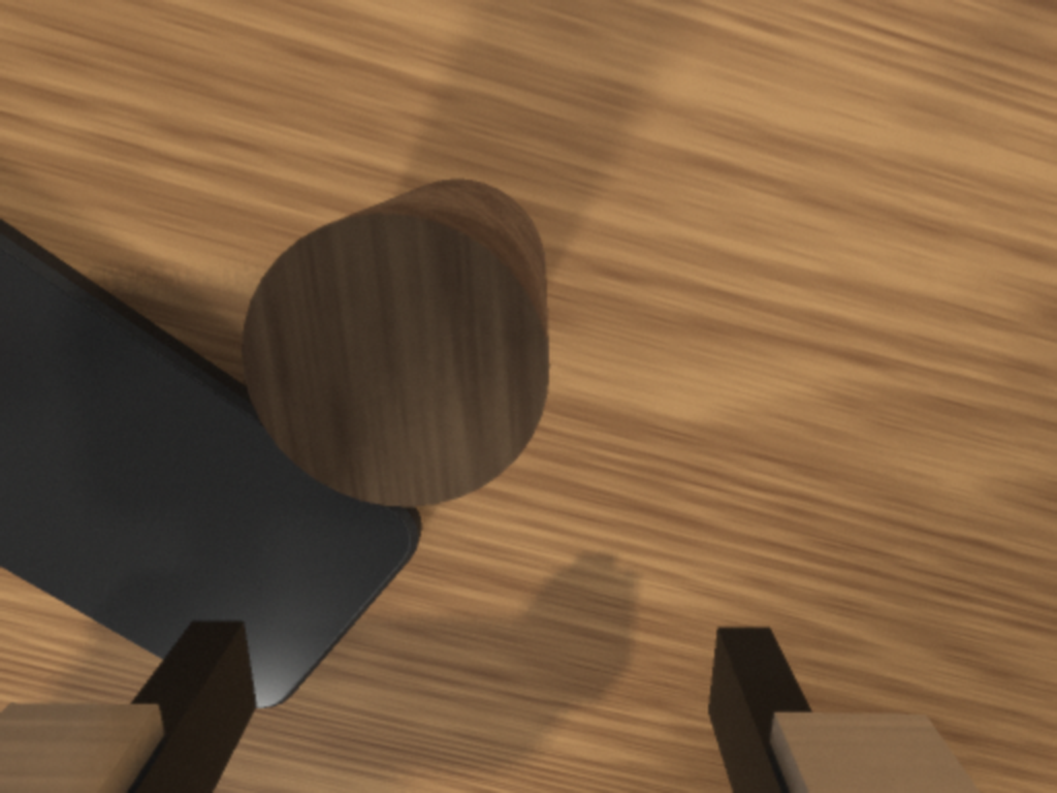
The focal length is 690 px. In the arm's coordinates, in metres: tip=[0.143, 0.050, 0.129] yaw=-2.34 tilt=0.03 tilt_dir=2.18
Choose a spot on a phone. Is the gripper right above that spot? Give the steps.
Phone: at (168, 486)
Spot straight below the gripper: (501, 488)
Offset right in the picture ≈ -0.075 m
Offset up in the picture ≈ 0.004 m
Picture right, in the arm's axes = (cos(yaw), sin(yaw)) = (cos(-2.34), sin(-2.34)) = (-0.696, -0.718)
Picture up, in the arm's axes = (-sin(yaw), cos(yaw)) = (0.718, -0.696)
Move = offset right × picture right + offset up × picture up = -0.075 × (-0.696, -0.718) + 0.004 × (0.718, -0.696) = (0.055, 0.051) m
Target = tip + move = (0.143, 0.050) + (0.055, 0.051) = (0.198, 0.101) m
Length of the move = √(0.055² + 0.051²) = 0.075 m
Lined up (within 0.02 m)? 0.075 ≥ 0.02, so no
